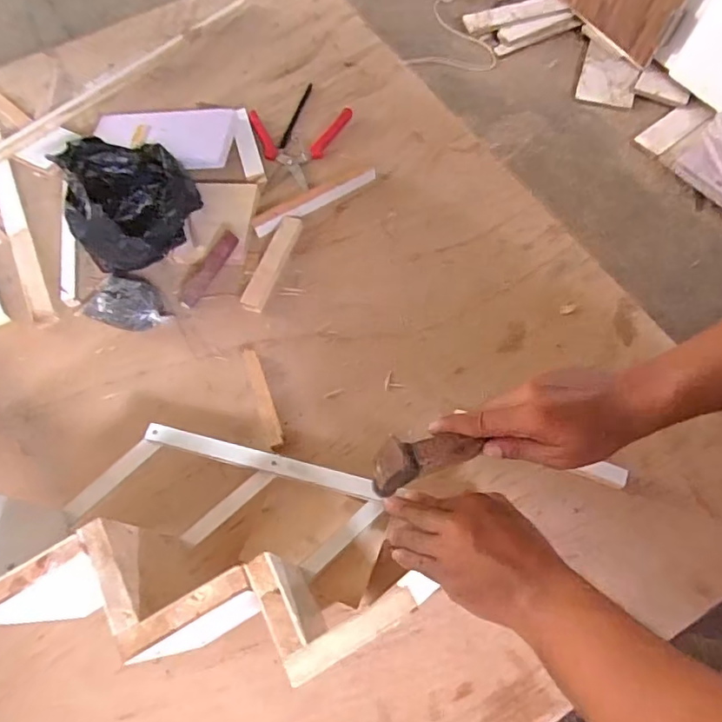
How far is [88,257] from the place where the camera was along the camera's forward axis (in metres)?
0.69

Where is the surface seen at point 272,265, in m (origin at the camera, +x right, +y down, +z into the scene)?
(-0.112, -0.121, 0.678)

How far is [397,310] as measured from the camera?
65.0 centimetres

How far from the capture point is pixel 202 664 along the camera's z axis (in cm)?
50.5

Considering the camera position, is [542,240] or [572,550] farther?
[542,240]

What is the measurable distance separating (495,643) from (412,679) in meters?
0.08

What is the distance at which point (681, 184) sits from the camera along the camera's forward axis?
149.5 centimetres

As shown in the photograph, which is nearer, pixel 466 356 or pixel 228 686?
pixel 228 686

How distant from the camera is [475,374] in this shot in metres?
0.61

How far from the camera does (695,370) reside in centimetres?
40.8

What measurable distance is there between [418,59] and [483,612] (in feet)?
6.25

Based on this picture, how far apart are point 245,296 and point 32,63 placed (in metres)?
0.61

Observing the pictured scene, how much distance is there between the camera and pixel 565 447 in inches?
17.01

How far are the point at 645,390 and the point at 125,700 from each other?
52.9 cm

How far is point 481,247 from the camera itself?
2.225ft

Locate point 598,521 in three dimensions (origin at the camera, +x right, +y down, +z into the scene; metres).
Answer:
(0.237, 0.160, 0.530)

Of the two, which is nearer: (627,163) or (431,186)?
(431,186)

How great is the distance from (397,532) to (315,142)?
1.830ft

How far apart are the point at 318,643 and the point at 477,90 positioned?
1924 mm

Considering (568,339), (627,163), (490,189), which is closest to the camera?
(568,339)

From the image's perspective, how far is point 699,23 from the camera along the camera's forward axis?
153.3cm

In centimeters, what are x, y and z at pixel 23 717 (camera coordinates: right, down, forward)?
(-30.4, 32.1, 49.5)

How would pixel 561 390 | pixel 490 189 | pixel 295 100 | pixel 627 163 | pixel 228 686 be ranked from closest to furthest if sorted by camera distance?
pixel 561 390 < pixel 228 686 < pixel 490 189 < pixel 295 100 < pixel 627 163
